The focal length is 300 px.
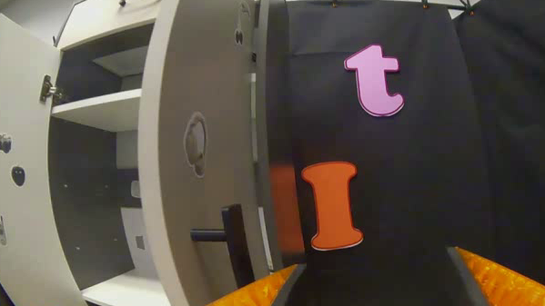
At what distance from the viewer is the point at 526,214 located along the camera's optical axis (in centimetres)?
60.8

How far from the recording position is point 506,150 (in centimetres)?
69.8

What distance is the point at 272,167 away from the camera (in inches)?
17.37

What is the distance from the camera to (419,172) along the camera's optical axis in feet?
2.685

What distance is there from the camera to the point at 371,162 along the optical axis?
0.860 meters

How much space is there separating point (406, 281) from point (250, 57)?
2.782 feet

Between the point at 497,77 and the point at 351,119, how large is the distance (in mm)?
543

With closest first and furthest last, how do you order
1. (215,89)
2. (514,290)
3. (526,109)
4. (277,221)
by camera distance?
(514,290) < (215,89) < (277,221) < (526,109)

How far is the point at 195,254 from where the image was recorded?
0.200 metres

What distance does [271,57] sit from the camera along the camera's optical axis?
0.484 metres

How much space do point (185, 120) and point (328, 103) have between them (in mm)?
757

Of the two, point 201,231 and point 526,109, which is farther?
point 526,109

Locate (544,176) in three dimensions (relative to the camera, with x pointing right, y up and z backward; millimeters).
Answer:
(754, -94, -549)

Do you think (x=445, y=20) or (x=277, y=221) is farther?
(x=445, y=20)

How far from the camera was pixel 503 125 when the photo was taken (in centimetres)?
70.9

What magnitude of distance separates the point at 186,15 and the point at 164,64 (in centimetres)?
6.3

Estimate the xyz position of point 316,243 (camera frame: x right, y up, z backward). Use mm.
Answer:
(121, -322, -858)

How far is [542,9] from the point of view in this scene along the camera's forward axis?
1.552ft

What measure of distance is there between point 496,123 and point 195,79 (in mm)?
941

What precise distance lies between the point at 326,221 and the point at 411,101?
20.80 inches

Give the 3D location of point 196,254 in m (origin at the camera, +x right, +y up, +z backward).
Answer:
(-0.062, -0.084, -0.202)

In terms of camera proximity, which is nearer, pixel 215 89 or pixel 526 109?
pixel 215 89

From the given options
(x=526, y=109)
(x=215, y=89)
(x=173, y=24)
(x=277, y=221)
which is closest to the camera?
(x=173, y=24)
